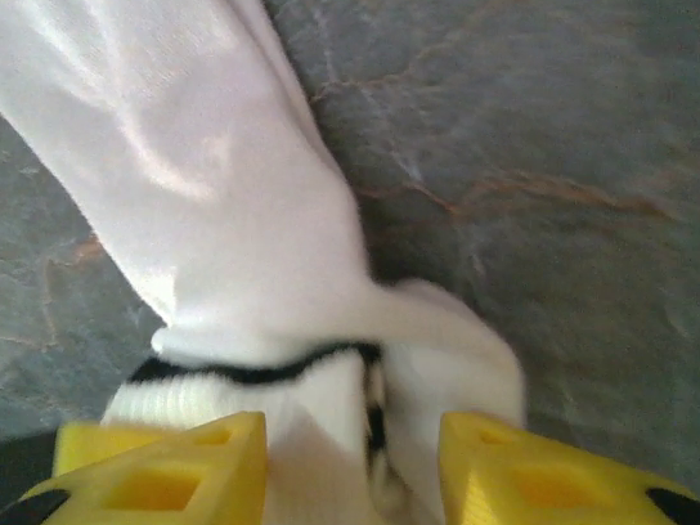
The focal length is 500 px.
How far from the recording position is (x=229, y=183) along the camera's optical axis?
10.4 centimetres

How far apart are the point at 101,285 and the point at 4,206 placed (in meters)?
0.05

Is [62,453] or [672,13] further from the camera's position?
[62,453]

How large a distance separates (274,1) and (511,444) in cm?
8.4

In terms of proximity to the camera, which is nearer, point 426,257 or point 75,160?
point 426,257

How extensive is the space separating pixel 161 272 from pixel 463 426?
0.08 metres

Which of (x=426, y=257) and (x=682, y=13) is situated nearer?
(x=682, y=13)

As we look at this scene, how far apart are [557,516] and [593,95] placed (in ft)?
0.18

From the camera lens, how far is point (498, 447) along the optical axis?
7.6 cm

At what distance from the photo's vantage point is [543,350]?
0.292ft

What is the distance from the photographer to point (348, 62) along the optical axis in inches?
3.37

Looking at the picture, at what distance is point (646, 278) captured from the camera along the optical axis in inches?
2.95

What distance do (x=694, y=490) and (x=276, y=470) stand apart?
2.88 inches

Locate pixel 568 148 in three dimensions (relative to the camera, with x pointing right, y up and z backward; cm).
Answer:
(3.2, 1.7, -7.3)

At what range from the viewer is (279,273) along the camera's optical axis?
0.10 metres

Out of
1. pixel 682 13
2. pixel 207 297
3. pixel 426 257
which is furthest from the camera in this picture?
pixel 207 297

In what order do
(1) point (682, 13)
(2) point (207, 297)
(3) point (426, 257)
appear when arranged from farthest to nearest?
(2) point (207, 297) > (3) point (426, 257) > (1) point (682, 13)

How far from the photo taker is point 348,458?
0.09m

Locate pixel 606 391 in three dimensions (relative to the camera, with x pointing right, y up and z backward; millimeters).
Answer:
(44, -22, -86)

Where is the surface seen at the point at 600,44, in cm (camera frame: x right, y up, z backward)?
(3.3, 2.9, -6.5)

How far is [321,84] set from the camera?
0.09 meters

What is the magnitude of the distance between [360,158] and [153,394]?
0.07 meters

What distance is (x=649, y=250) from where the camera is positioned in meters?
0.07
